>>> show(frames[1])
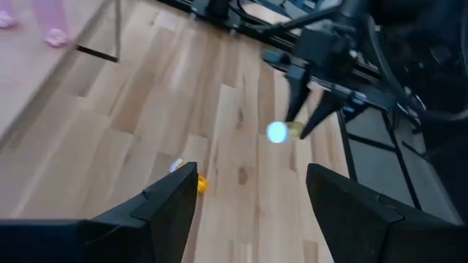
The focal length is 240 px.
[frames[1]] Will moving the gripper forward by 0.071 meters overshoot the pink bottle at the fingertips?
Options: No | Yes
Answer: No
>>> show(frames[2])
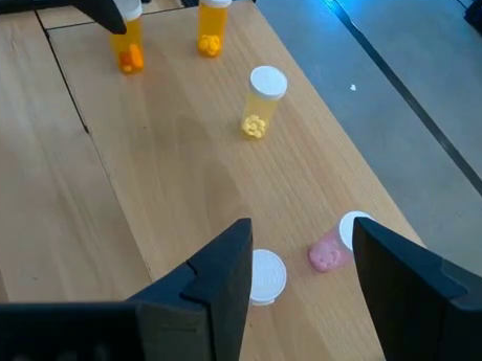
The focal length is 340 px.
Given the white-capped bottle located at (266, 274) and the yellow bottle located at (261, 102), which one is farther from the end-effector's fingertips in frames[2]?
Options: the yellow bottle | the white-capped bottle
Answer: the yellow bottle
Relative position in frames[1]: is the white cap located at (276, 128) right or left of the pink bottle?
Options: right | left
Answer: right
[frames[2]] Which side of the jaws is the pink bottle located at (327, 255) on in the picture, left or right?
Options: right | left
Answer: right
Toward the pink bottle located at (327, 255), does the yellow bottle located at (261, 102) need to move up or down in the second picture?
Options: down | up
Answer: down
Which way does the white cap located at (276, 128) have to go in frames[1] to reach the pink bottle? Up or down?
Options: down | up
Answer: up
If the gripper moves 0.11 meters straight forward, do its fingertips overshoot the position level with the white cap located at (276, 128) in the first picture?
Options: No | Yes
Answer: No
